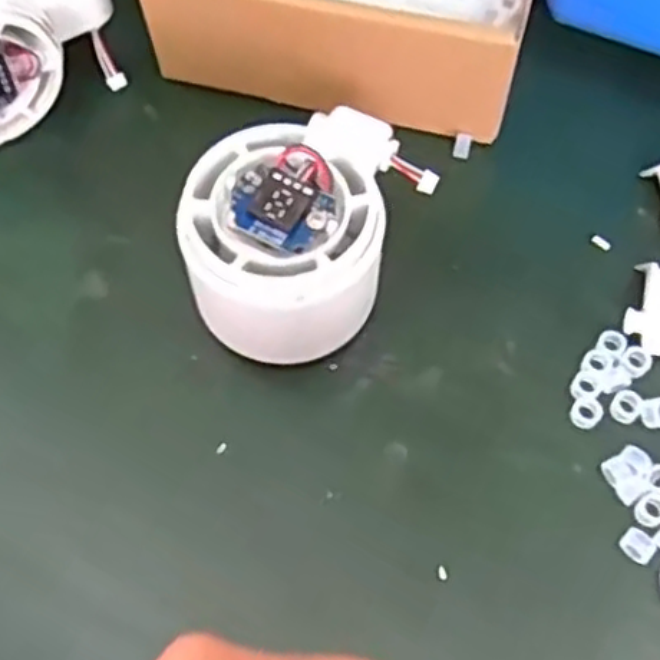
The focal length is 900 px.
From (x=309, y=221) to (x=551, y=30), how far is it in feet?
0.50

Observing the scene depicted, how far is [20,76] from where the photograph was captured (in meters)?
0.31

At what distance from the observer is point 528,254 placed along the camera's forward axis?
304mm

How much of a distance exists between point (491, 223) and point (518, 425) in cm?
7.5

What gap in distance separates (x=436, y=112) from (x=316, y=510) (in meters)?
0.14

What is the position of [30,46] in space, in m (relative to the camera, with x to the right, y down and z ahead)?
(-0.101, -0.096, 0.301)

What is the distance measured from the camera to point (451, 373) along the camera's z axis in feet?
0.94

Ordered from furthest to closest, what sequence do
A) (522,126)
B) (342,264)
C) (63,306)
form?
1. (522,126)
2. (63,306)
3. (342,264)

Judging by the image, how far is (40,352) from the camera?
288 mm

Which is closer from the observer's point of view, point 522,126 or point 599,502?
point 599,502

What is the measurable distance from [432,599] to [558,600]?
1.37 inches

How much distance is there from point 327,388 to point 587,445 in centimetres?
8.0

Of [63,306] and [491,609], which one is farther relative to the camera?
[63,306]

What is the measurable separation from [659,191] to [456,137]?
0.07 m

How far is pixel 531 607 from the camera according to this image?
252 millimetres

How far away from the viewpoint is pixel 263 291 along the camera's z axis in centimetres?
24.6

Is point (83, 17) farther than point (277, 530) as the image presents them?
Yes

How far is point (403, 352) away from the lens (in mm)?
288

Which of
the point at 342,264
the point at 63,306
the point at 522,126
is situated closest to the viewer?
the point at 342,264

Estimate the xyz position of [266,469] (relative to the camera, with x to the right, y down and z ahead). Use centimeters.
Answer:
(-1.9, 4.1, 27.1)

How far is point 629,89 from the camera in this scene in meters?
0.33

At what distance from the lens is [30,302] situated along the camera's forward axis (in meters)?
0.30

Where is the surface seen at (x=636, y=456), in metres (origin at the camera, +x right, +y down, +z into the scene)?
(0.090, 0.037, 0.266)
